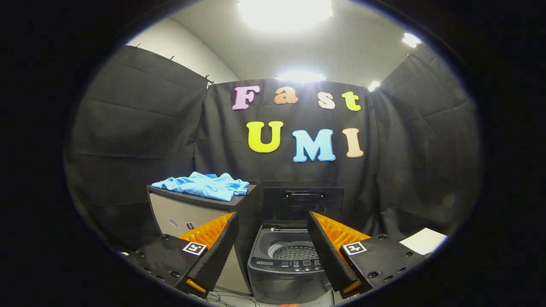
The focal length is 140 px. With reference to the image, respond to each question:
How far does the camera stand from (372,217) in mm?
958

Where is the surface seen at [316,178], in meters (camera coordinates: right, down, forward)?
(0.324, 0.174, 1.103)

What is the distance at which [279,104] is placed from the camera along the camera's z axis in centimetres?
124.8

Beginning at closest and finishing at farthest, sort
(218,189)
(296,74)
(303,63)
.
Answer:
(218,189) → (303,63) → (296,74)

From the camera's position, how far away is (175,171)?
0.888 meters

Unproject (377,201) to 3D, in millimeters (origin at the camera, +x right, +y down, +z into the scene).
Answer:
(885, 418, 936)

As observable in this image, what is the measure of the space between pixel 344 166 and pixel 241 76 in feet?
9.876

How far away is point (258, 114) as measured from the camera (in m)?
1.248

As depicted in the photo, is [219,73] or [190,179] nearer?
[190,179]

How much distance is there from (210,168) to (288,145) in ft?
2.360

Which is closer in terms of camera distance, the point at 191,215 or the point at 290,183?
the point at 191,215

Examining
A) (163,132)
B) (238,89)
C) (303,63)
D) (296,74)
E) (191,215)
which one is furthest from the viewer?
(296,74)

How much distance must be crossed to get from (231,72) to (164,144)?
2381 millimetres

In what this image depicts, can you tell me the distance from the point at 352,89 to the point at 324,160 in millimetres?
1022

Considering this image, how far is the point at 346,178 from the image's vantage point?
42.13 inches

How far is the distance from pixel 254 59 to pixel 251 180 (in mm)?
2541

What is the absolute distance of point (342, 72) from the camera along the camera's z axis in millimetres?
1994

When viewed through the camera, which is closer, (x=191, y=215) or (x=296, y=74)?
(x=191, y=215)

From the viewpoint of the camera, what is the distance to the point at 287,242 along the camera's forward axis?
1.814ft

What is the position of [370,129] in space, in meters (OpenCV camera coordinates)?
(0.886, -0.323, 1.085)

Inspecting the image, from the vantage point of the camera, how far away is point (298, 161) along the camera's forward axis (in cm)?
114.6

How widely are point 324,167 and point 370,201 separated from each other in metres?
0.595

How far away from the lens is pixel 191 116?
3.386 ft
